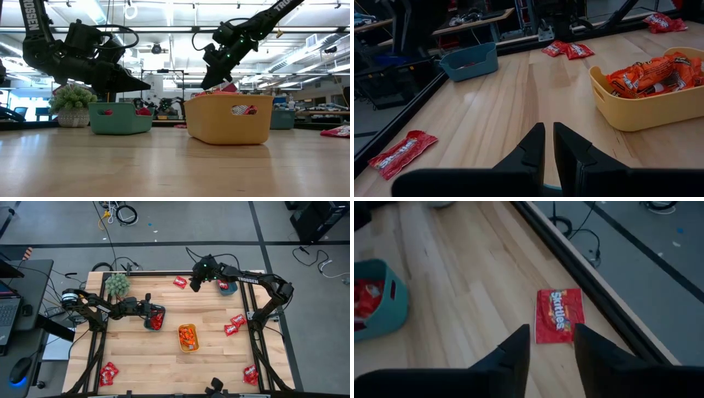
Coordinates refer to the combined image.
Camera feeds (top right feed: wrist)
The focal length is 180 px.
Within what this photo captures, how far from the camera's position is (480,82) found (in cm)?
45.3

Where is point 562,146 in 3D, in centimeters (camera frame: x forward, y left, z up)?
(8.2, -1.5, -2.2)

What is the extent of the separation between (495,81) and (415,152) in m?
0.230

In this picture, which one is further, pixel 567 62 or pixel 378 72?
pixel 378 72

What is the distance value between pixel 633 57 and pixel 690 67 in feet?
0.705

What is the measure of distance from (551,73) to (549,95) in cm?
9.4

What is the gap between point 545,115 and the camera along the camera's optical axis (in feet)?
0.953

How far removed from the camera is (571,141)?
77 millimetres

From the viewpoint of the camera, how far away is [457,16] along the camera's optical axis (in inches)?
95.82

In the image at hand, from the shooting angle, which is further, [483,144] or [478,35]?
[478,35]

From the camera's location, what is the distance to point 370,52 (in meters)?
2.637

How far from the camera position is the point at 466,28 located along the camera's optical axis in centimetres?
217.2

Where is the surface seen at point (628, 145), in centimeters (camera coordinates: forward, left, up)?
(21.1, -11.8, -5.5)

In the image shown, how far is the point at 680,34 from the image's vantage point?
442 mm

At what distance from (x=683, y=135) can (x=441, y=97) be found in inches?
17.90

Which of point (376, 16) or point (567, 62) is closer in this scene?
point (567, 62)

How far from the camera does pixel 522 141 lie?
7.9cm
